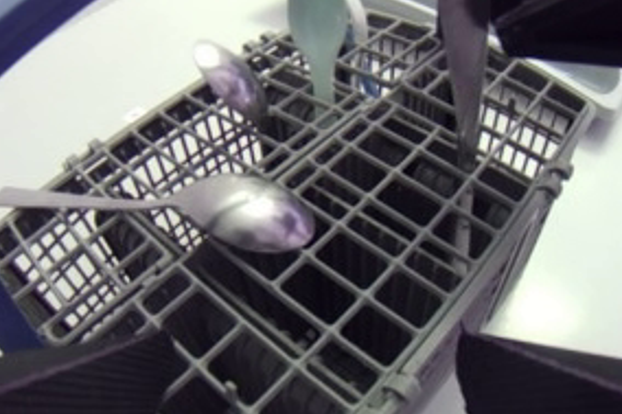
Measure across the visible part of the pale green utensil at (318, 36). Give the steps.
True size: about 2.2 cm
Edges: (295, 44), (347, 27)
Apparent size = sqrt((347 - 295)^2 + (44 - 27)^2) = 55 px
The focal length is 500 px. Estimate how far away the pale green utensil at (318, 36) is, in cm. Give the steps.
Depth = focal length * true size / apparent size = 500 * 2.2 / 55 = 20.0 cm
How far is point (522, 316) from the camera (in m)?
0.26
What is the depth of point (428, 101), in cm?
19.2
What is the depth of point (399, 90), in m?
0.20
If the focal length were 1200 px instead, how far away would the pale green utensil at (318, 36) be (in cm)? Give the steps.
Depth = focal length * true size / apparent size = 1200 * 2.2 / 55 = 48.0 cm
